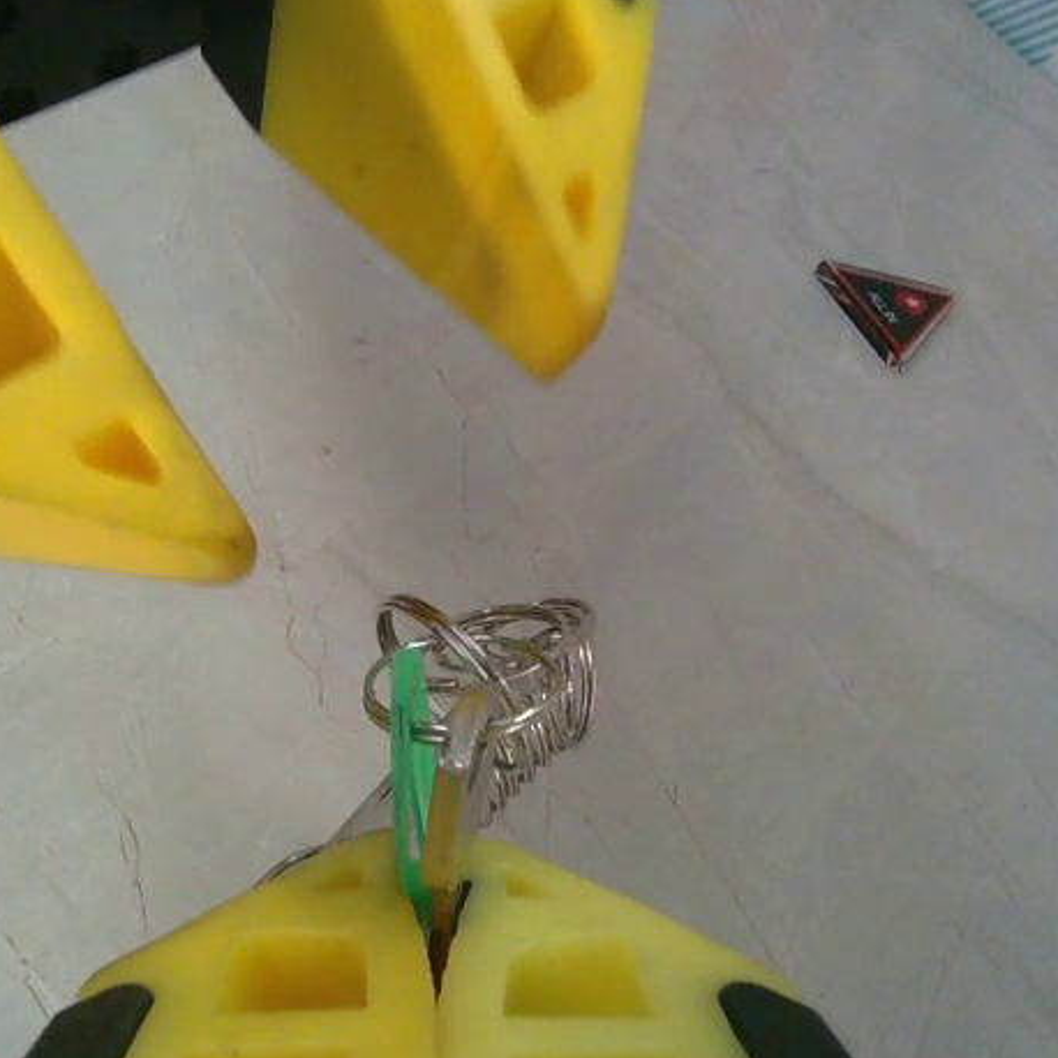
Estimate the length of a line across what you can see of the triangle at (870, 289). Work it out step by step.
Actual size ≈ 5.5 cm
Opposite edges: (836, 261), (927, 335)
Size in the image = √((927 - 836)² + (335 - 261)²) = 117 px
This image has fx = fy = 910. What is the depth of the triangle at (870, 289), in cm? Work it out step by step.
Distance = focal length × actual size / size in the image = 910 × 5.5 / 117 = 42.8 cm
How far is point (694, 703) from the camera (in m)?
0.302
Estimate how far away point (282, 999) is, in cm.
7.3
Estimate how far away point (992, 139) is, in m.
0.536
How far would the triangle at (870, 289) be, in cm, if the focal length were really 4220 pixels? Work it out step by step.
Distance = focal length × actual size / size in the image = 4220 × 5.5 / 117 = 198.4 cm
